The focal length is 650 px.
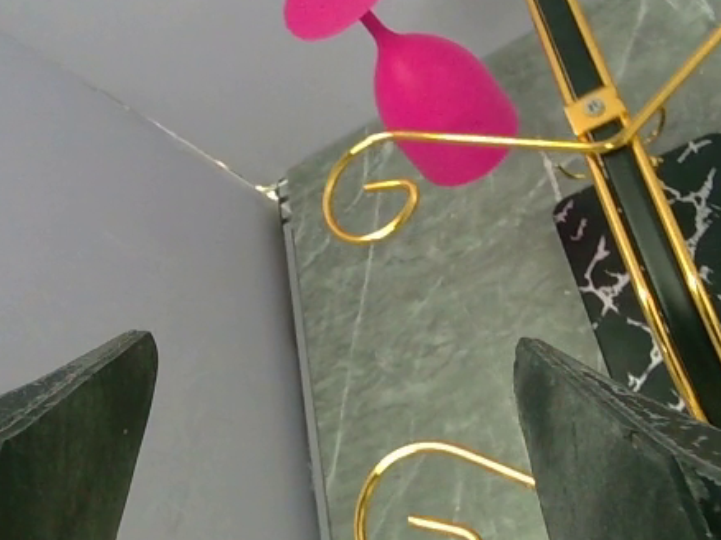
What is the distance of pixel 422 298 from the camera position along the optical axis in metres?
0.597

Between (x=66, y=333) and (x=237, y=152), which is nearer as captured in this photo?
(x=66, y=333)

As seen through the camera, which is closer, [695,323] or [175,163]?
[695,323]

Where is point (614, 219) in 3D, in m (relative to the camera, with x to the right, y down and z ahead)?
(0.090, -0.018, 0.230)

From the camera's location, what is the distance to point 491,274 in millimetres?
567

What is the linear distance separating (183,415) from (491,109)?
337 mm

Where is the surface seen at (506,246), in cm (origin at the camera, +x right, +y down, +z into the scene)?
(12.7, -2.1, 56.8)

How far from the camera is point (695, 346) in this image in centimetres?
20.9

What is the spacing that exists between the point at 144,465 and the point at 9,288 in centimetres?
15.9

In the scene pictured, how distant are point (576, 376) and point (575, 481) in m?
0.018

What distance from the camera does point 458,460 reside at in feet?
1.737

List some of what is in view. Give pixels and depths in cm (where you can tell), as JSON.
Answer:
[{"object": "cell wall", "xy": [61, 200], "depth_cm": 50.5}, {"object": "gold wine glass rack", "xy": [601, 134]}, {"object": "pink wine glass", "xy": [432, 101]}]

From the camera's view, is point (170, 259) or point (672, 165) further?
point (170, 259)

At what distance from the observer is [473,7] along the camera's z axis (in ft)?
1.978

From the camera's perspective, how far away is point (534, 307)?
21.08 inches

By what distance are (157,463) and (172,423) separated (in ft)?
0.121

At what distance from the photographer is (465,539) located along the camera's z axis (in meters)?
0.494

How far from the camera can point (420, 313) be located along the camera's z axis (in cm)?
59.2
